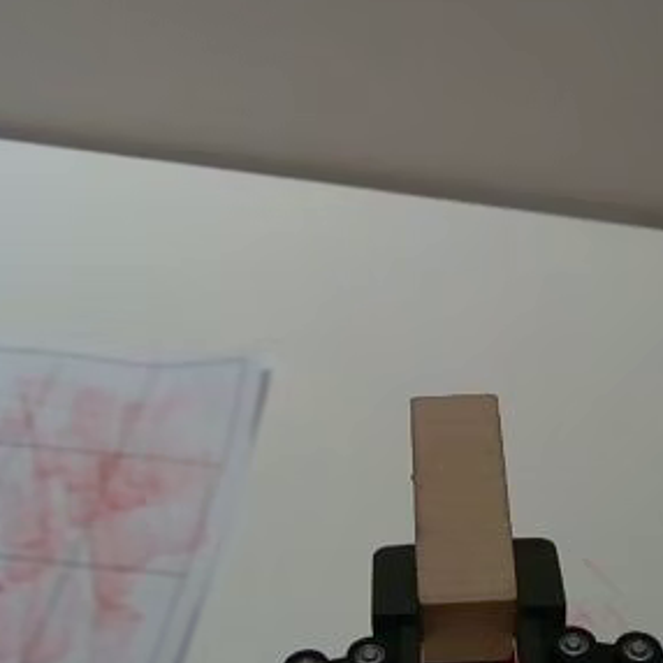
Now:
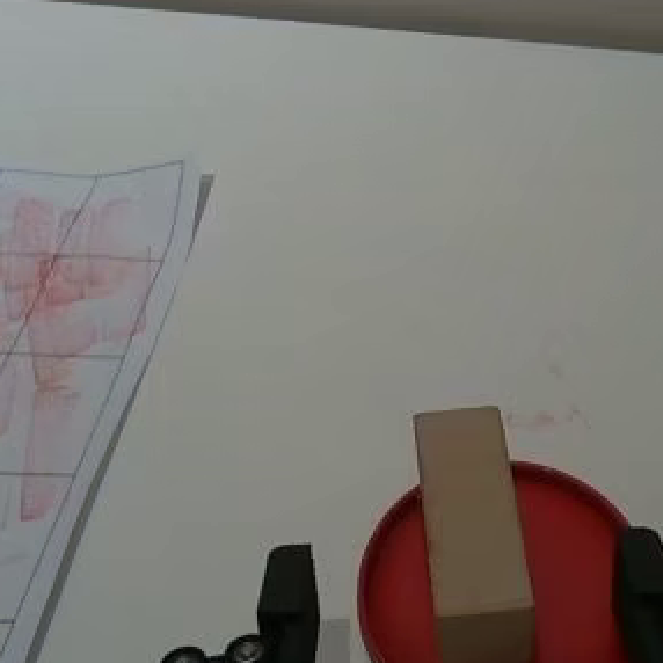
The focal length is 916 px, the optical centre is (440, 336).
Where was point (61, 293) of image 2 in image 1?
[122, 497]
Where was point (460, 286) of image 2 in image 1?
hidden
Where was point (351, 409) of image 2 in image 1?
hidden
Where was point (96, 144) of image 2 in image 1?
[157, 331]
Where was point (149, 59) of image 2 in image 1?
[210, 238]
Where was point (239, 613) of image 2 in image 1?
out of view
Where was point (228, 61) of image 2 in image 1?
[287, 244]
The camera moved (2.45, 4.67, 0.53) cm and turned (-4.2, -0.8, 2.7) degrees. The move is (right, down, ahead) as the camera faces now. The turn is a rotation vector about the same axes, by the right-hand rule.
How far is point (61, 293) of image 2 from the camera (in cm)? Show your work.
In image 1: (122, 497)
Lens distortion: small
Without the rotation = (122, 497) rotated by (4.2, 0.8, -2.7) degrees = (146, 442)
Shift in y = 442 - 293 = 149 px
Pixels from centre = 442 - 336 = 106 px
Depth = (focal length * move down - pixels from centre * move ahead) / shift = (916 * 4.67 - 106 * 0.53) / 149 = (4277.72 - 56.18) / 149 = 4221.54 / 149 = 28.3 cm
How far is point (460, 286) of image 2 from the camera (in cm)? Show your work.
In image 1: hidden, so can't triangulate
Depth by eye: about 28.3 cm
